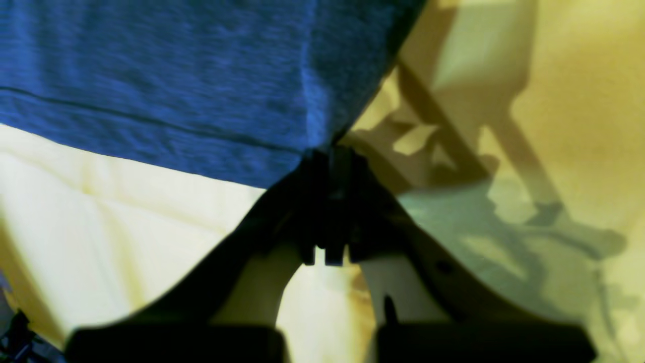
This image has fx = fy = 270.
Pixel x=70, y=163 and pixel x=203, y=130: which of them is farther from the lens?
pixel x=70, y=163
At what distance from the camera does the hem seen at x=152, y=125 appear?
151 mm
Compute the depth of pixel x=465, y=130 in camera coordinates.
102 mm
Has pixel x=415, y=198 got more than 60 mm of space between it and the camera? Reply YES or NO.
YES
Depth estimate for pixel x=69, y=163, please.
195 mm
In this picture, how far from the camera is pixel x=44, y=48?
146 mm
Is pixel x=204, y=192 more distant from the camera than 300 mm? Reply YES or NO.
NO
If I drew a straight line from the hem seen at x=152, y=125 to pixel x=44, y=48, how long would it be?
73 mm
